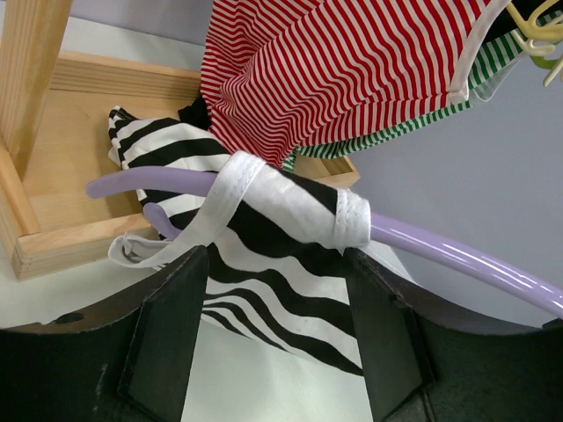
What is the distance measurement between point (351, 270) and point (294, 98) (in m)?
0.298

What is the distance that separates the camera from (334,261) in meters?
0.154

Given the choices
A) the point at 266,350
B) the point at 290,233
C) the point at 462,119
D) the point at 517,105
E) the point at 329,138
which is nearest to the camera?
the point at 290,233

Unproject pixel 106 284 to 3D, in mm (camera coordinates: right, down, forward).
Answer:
(-169, 67, 326)

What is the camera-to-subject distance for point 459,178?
0.675m

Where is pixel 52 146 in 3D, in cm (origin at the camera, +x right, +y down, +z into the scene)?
(-24.6, -7.2, 36.2)

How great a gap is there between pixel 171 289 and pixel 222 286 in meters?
0.102

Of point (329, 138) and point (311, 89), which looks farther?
point (329, 138)

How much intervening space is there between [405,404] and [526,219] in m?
0.681

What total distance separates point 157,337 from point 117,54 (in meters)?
0.550

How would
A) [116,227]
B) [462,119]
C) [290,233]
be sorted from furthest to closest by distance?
[462,119]
[116,227]
[290,233]

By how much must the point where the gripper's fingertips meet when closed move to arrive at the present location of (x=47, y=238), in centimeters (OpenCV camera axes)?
(-18.3, 0.0, 11.8)

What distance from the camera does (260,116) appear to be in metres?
0.437

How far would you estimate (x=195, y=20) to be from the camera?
2.029 feet

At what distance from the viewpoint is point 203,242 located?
0.159m

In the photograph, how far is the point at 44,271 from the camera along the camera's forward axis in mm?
291

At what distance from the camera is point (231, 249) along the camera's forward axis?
162mm

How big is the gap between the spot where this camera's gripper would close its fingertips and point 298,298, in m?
0.048

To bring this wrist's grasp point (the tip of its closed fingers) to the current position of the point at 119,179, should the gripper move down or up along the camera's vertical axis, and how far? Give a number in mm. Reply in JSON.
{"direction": "up", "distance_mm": 34}

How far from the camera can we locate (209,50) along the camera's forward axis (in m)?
0.519

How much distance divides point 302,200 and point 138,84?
430 mm

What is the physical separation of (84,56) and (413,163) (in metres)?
0.607

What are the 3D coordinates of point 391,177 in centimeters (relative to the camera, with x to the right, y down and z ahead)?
(24.0, -8.2, 75.5)

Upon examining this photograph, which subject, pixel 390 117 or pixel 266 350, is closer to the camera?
pixel 390 117

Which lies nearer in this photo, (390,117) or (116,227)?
(116,227)

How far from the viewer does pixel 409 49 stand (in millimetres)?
318

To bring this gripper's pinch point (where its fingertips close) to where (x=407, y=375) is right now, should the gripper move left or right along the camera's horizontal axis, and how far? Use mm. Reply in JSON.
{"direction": "right", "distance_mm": 31}
